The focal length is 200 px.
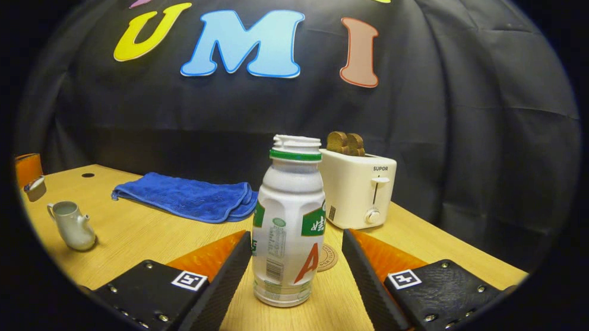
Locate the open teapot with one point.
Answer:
(72,225)

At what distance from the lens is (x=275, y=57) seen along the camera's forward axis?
445mm

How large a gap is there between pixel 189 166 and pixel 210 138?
0.12 m

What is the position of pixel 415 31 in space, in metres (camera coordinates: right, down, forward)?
(0.506, -0.612, 0.465)

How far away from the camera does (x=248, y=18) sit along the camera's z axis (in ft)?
1.32

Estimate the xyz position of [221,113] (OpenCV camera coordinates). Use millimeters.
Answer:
(-196, -154, 462)

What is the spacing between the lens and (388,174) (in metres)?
0.33

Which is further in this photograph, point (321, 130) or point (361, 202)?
point (321, 130)

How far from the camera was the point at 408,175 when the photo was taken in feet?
1.88

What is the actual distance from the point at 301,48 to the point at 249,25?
0.19m

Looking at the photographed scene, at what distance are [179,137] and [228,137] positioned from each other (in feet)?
0.49

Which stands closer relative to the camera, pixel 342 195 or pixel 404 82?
pixel 342 195

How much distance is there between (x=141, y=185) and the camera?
0.35 metres

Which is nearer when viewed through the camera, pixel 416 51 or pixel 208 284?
pixel 208 284

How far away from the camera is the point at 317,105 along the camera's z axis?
1.661 ft

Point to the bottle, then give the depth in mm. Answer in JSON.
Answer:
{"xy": [288, 218], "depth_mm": 126}

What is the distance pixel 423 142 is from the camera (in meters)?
0.54

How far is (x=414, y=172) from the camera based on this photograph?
565mm

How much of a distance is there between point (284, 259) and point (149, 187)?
0.41m
